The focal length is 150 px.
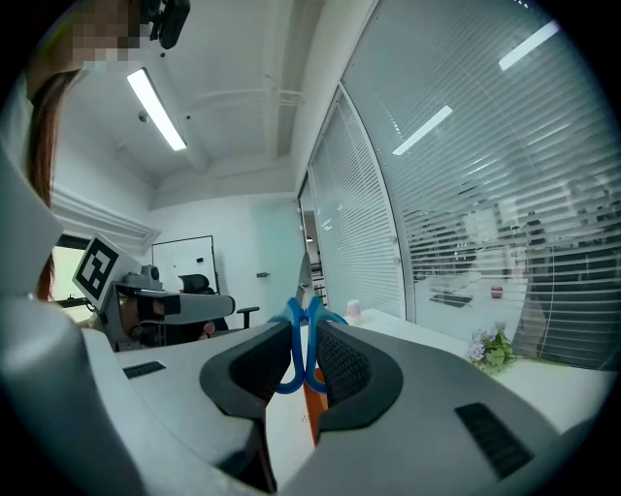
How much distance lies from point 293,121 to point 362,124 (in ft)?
6.917

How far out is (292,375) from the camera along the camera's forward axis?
353mm

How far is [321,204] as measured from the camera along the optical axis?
1541 mm

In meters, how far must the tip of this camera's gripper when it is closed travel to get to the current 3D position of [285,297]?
2.468

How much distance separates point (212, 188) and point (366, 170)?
9.184ft

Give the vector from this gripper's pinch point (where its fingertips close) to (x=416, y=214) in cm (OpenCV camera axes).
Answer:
(43.7, -18.7, 38.8)

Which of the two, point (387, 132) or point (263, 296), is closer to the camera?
point (387, 132)

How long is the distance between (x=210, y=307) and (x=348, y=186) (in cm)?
106.3

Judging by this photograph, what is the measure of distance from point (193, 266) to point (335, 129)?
2576 mm

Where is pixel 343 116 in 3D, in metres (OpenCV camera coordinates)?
(0.262, -0.994, 0.866)

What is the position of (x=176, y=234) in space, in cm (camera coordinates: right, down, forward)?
(-245.1, -24.8, 216.5)

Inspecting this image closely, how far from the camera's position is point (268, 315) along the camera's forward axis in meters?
2.324

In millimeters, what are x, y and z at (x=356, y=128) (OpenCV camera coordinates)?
(308, -766, 753)

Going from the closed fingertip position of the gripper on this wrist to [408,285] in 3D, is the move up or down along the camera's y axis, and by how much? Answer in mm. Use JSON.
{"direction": "down", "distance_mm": 111}

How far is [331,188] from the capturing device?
49.69 inches

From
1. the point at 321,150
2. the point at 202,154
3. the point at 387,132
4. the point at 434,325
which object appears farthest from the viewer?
the point at 202,154

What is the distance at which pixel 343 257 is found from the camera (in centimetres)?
116.9

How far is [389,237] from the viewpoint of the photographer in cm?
65.8

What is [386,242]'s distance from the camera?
0.684 metres

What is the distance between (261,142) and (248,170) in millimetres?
604

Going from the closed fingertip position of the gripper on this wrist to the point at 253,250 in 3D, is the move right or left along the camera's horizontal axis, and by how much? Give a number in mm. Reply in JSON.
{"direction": "left", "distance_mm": 922}

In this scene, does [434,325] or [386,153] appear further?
[386,153]

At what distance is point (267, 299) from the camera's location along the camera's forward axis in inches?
92.56

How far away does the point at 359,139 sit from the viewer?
2.482 ft

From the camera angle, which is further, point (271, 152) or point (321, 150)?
point (271, 152)

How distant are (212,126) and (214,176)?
0.966 metres

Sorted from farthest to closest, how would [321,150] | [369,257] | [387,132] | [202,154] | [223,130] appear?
[202,154]
[223,130]
[321,150]
[369,257]
[387,132]
